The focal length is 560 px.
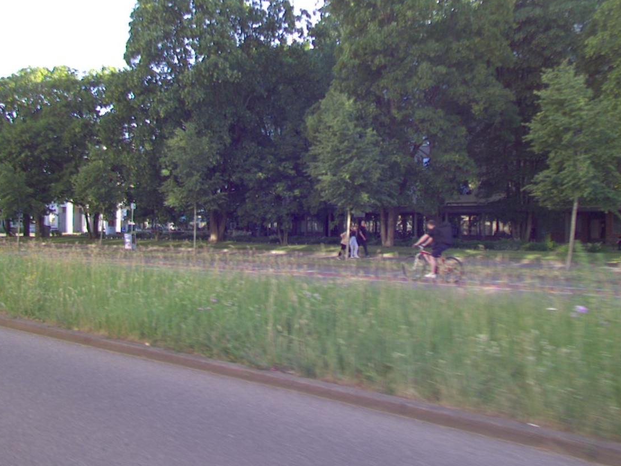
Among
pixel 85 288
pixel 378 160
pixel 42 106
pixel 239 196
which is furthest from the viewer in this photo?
pixel 42 106

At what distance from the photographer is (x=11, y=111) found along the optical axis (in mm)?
49673

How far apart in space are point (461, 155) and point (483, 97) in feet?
9.65

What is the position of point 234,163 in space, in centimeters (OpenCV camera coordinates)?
(-490, -431, 3566)

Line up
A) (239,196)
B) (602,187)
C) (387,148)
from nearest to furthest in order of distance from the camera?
(602,187)
(387,148)
(239,196)

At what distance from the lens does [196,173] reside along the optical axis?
29833 millimetres

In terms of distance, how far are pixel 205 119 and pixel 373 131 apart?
10882 millimetres

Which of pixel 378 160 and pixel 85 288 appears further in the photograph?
pixel 378 160

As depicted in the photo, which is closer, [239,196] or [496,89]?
[496,89]

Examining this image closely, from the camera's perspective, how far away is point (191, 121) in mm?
32744

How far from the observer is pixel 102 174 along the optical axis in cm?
3567

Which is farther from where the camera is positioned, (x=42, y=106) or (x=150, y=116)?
(x=42, y=106)

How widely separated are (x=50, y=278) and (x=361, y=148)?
50.9 ft

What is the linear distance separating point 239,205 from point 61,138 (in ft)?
63.5

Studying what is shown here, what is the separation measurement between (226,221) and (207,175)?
28.0 feet

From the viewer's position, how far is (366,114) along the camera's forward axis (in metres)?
27.9

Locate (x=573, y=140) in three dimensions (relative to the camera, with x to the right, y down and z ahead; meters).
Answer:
(8.84, -3.05, 19.28)

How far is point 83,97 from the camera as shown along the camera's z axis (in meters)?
44.0

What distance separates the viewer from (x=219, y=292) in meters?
7.88

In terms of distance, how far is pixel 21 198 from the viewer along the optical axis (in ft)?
139

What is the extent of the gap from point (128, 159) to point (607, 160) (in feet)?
92.9

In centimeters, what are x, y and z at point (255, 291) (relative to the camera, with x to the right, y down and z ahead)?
(-72, 74, 741)

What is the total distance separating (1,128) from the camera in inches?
1828
